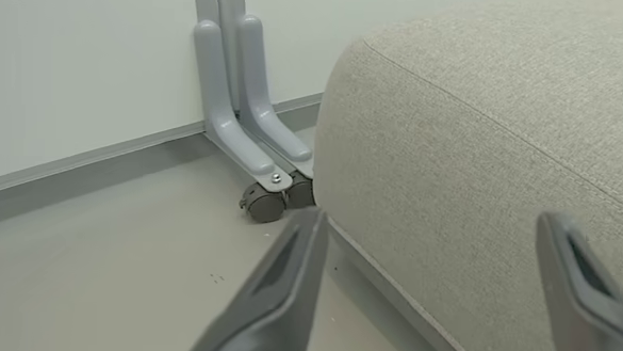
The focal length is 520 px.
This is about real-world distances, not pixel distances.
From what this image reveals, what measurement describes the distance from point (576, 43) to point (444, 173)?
0.650 feet

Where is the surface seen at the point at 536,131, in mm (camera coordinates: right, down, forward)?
(177, -36, 388)

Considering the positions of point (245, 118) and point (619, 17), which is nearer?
point (619, 17)

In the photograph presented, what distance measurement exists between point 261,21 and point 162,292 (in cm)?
43.1

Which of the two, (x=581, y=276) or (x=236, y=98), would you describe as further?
(x=236, y=98)

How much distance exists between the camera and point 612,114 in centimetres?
37.8

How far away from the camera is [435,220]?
452 millimetres

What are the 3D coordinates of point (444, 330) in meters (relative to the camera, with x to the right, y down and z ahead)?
(0.128, 0.150, 0.485)

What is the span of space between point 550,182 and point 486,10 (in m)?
0.275

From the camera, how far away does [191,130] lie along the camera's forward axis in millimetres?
884

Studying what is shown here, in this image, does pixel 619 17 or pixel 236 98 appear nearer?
pixel 619 17

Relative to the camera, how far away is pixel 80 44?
2.399 feet

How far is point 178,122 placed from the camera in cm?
86.4

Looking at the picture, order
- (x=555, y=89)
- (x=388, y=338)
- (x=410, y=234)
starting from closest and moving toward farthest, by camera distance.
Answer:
(x=555, y=89)
(x=410, y=234)
(x=388, y=338)

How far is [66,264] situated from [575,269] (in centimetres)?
75.0

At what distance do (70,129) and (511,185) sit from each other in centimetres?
62.1

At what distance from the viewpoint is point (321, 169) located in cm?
62.2

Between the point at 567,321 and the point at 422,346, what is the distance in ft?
1.875

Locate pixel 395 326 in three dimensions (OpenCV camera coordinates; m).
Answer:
(0.105, 0.191, 0.640)

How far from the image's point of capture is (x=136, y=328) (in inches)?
25.54

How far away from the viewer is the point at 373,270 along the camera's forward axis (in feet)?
1.918

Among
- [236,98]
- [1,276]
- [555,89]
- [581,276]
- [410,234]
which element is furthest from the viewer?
[236,98]

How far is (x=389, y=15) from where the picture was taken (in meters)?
0.989
